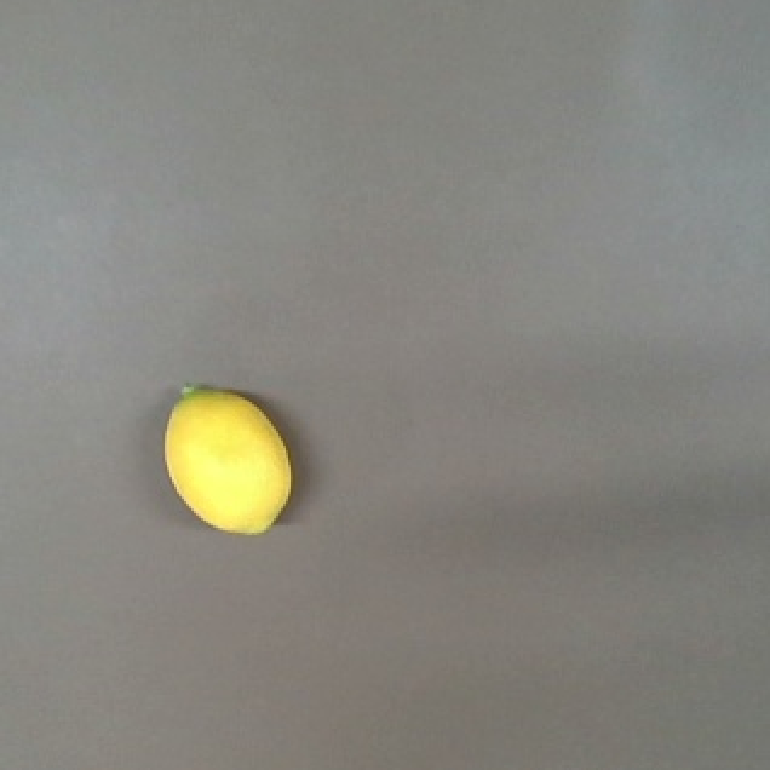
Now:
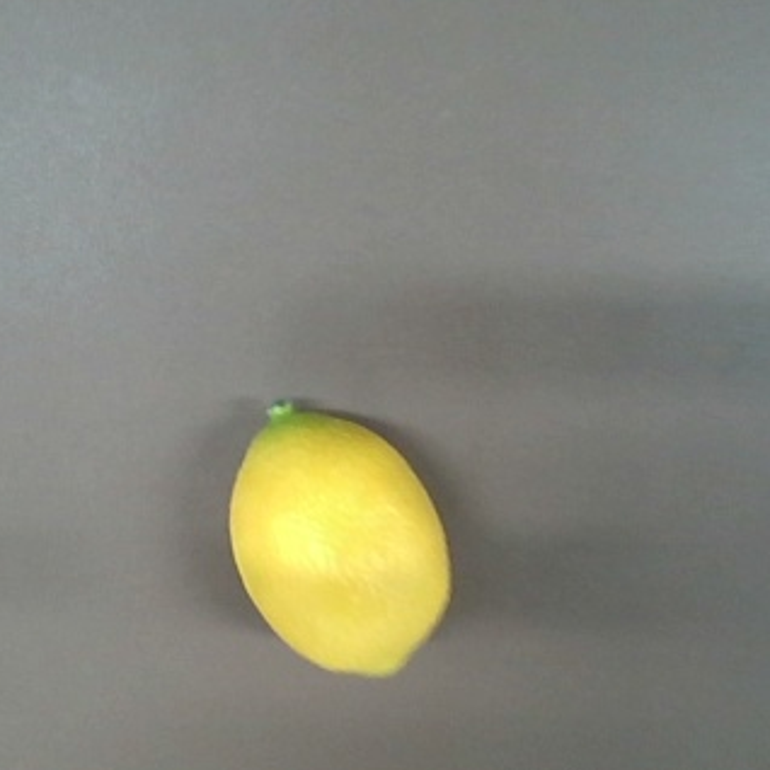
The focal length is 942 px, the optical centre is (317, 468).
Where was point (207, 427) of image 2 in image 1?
[149, 406]
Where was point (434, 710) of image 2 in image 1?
[305, 569]
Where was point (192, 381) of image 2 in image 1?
[138, 379]
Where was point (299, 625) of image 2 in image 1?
[204, 505]
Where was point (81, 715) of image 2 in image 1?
[90, 590]
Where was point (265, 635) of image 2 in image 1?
[196, 529]
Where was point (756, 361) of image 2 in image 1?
[469, 337]
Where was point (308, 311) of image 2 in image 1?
[201, 332]
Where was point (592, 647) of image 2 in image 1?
[396, 520]
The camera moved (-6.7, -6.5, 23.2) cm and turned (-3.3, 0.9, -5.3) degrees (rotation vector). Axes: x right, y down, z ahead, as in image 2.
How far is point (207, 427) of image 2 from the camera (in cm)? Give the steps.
Match in image 1: (149, 406)
Lens distortion: small
Without the rotation = (149, 406) rotated by (3.3, -0.9, 5.3) degrees = (142, 335)
Parallax in y = 335 - 427 = -92 px
Pixels from centre = 335 - 468 = -133 px
Depth = (focal length * move down - pixels from centre * move ahead) / parallax = (942 * (-6.5) - (-133) * 23.2) / (-92) = (-6123 - (-3085.6)) / (-92) = -3037.4 / (-92) = 33.0 cm
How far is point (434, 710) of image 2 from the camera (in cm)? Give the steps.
Match in image 1: (305, 569)
Lens distortion: small
Without the rotation = (305, 569) rotated by (3.3, -0.9, 5.3) degrees = (284, 512)
Parallax in y = 512 - 710 = -198 px
Pixels from centre = 512 - 468 = 44 px
Depth = (focal length * move down - pixels from centre * move ahead) / parallax = (942 * (-6.5) - 44 * 23.2) / (-198) = (-6123 - 1020.8) / (-198) = -7143.8 / (-198) = 36.1 cm
